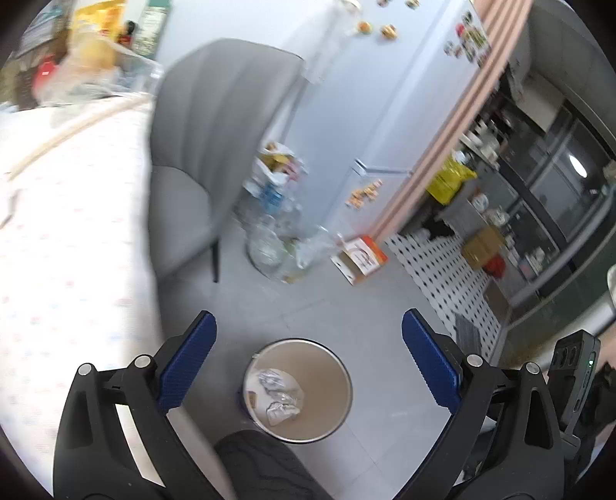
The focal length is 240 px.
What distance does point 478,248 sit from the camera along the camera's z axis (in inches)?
77.47

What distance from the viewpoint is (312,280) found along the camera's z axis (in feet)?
3.832

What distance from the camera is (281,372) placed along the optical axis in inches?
24.97

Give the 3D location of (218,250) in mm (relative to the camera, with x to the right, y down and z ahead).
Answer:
(-322, 13, 809)

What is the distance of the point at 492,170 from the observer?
1895mm

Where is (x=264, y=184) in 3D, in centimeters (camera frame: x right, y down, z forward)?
(-19.0, -27.2, 100.1)

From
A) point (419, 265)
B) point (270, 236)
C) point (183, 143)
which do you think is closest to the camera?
point (183, 143)

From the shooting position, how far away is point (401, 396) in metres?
0.895

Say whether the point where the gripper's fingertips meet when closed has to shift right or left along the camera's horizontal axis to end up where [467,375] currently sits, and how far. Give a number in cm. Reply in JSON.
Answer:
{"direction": "right", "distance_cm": 5.7}

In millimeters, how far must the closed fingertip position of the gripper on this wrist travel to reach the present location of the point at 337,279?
1128

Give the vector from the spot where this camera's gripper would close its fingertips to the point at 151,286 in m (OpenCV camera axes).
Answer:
(-0.137, 0.000, 0.043)

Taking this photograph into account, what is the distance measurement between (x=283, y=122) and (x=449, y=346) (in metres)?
1.235

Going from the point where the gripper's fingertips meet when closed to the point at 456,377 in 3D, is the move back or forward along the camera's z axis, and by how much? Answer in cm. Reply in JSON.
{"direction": "back", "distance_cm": 7.0}

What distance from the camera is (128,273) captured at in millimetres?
149

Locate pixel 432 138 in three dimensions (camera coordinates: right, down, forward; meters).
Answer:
(0.607, -0.525, 0.952)

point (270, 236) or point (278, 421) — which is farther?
point (270, 236)

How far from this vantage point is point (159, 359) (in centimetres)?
6.8

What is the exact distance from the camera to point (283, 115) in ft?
3.500

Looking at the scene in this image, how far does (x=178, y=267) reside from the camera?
50.5 cm

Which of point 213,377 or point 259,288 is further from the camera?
point 259,288

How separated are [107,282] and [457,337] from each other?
5.727 feet

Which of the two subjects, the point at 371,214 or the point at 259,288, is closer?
the point at 259,288

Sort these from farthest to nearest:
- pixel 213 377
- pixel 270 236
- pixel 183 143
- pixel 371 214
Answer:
pixel 371 214
pixel 270 236
pixel 213 377
pixel 183 143

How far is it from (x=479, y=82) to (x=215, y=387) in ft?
5.586

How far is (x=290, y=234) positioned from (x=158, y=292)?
661 mm

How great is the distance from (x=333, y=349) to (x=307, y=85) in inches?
48.07

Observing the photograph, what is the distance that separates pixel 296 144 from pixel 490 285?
95.42 inches
